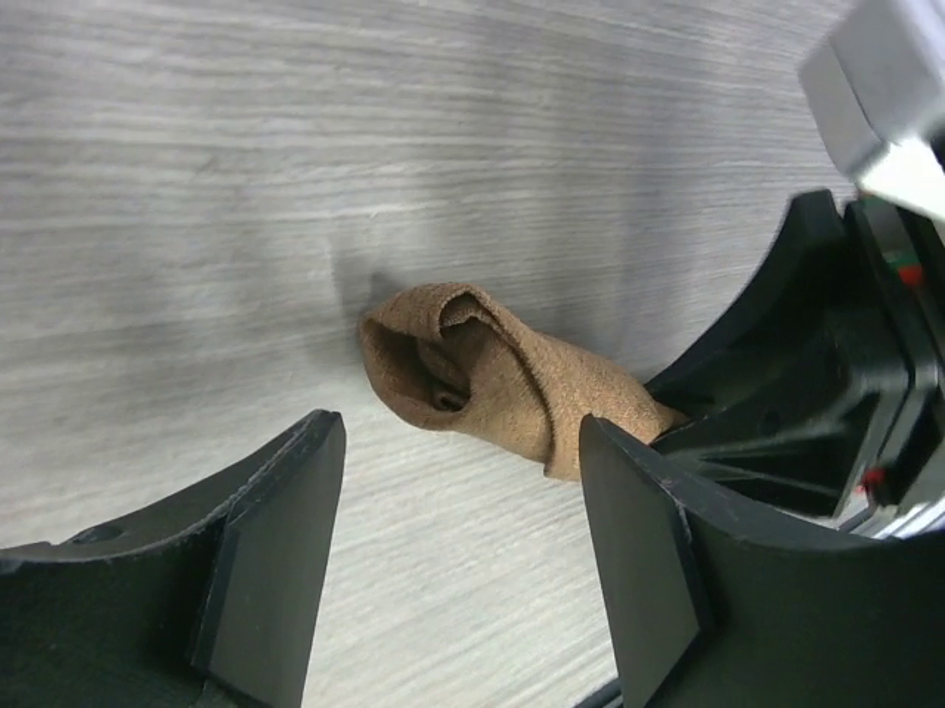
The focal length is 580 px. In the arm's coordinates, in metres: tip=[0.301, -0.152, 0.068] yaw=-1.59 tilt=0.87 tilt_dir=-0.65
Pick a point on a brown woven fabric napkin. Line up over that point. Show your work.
Brown woven fabric napkin: at (454, 362)
Where the gripper would land: (388, 393)
Error right in the picture ~ 0.019 m
Error up in the picture ~ 0.008 m
Picture right, in the arm's axes = (cos(yaw), sin(yaw)) = (cos(-1.59), sin(-1.59)) = (-0.019, -1.000)
Picture up, in the arm's axes = (-sin(yaw), cos(yaw)) = (1.000, -0.019)
Move = error right * picture right + error up * picture up = 0.019 * (-0.019, -1.000) + 0.008 * (1.000, -0.019) = (0.008, -0.019) m
New position = tip + move = (0.301, -0.152) + (0.008, -0.019) = (0.309, -0.171) m
Length of the move = sqrt(0.008**2 + (-0.019)**2) = 0.021 m
Lined up before moving (within 0.02 m)? 0.021 >= 0.02, so no
